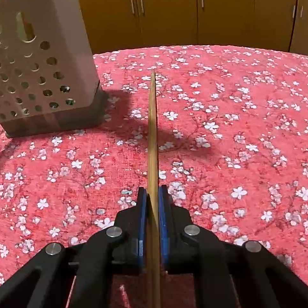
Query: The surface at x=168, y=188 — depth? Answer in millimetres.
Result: Maybe 138 mm.
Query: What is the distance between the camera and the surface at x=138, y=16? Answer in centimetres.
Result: It's about 103.1 cm away.
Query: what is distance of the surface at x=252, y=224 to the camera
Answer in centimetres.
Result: It's about 11.4 cm away.
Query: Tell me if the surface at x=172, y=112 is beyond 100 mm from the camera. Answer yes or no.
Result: yes
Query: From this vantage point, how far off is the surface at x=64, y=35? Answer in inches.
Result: About 4.4 in from the camera.
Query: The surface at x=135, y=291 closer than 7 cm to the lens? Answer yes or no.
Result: no
